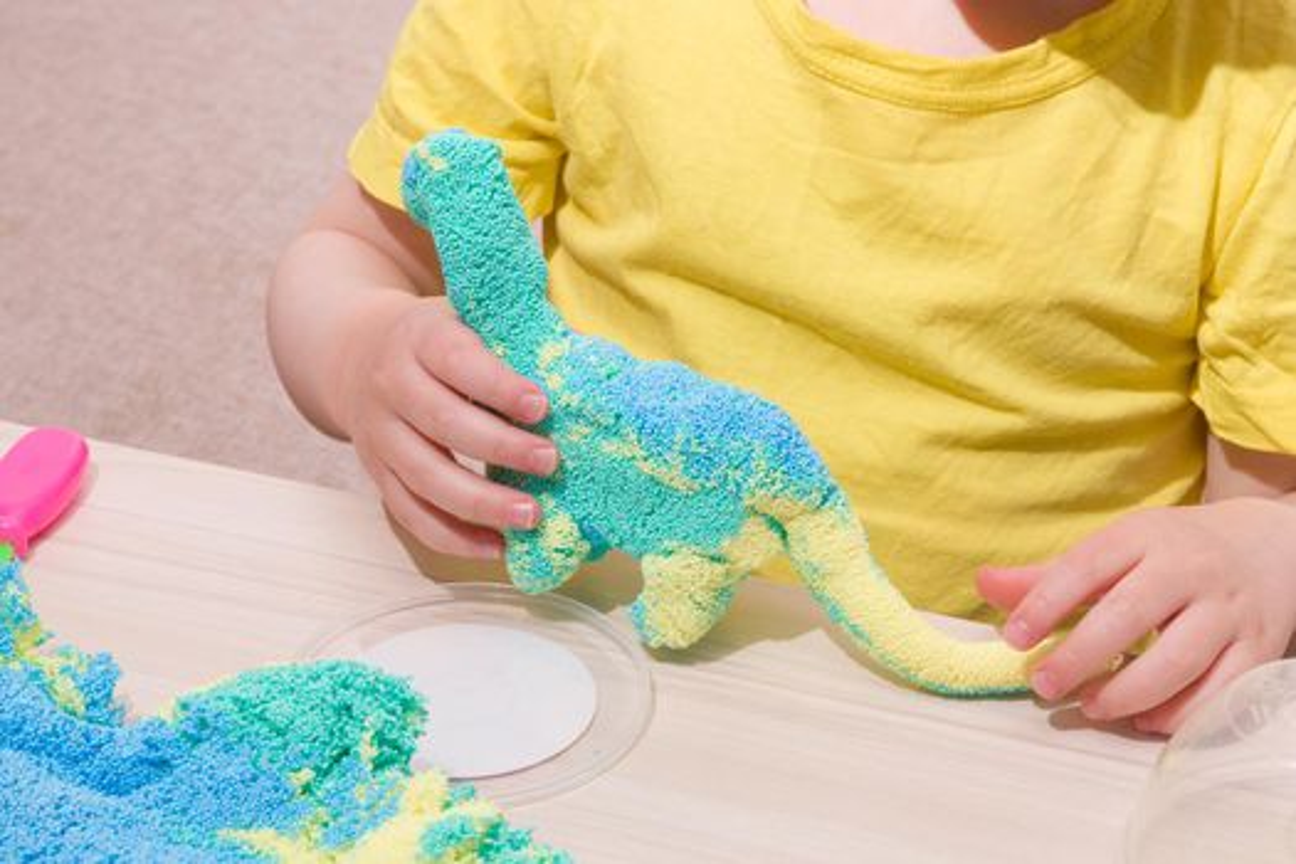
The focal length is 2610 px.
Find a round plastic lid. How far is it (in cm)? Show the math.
Position in the image: (509, 685)
Endpoints: (341, 628), (643, 731)
Size in pixels = sqrt((643 - 341)^2 + (731 - 628)^2) = 319 px
True size: about 8.3 cm
Depth = focal length * true size / size in pixels = 2610 * 8.3 / 319 = 67.9 cm
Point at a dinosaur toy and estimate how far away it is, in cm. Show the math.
Position in the image: (665, 457)
Endpoints: (403, 191), (1010, 694)
Size in pixels = sqrt((1010 - 403)^2 + (694 - 191)^2) = 788 px
True size: about 20.2 cm
Depth = focal length * true size / size in pixels = 2610 * 20.2 / 788 = 66.9 cm
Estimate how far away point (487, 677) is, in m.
0.68
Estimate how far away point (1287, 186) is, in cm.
76.6
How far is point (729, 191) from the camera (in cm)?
80.0
